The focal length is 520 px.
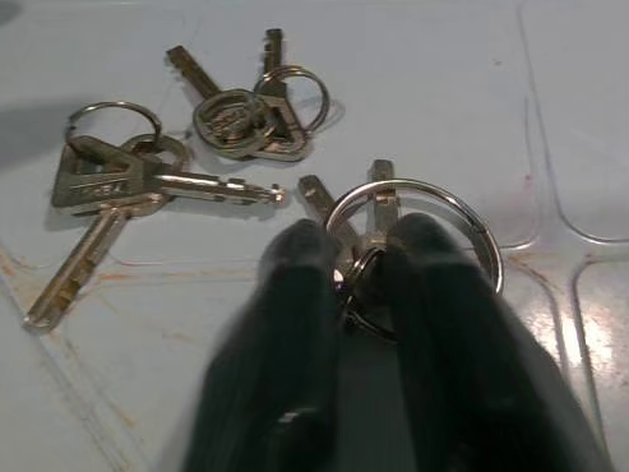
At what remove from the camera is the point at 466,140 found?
14.6cm

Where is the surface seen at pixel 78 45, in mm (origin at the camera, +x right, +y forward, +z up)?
(-81, 176, 66)

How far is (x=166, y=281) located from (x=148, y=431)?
0.034 meters

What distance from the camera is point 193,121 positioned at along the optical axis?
0.485 feet

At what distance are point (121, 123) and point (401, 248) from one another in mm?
102

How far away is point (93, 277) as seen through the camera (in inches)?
4.97

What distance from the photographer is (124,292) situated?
0.404 feet

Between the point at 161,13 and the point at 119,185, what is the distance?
3.32 inches

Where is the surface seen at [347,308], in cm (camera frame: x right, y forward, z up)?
(0.8, 12.0, -1.7)

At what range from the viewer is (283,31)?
0.584ft

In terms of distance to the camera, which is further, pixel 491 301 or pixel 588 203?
pixel 588 203

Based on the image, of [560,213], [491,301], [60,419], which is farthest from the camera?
[560,213]

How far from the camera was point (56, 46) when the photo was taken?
17.5 cm

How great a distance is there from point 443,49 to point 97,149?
0.114 m

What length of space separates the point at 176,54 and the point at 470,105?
9.7 cm

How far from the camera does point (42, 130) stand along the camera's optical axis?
0.153m

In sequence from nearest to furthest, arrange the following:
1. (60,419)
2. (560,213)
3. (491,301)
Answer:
(491,301)
(60,419)
(560,213)

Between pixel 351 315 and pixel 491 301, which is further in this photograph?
pixel 351 315

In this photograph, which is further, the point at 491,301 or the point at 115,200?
the point at 115,200

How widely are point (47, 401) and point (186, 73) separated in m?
0.104

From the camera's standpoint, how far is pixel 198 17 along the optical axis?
0.603ft

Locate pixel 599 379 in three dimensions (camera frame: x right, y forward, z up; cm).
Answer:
(5.8, 10.5, -2.9)

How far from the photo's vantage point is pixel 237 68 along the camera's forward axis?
0.167m
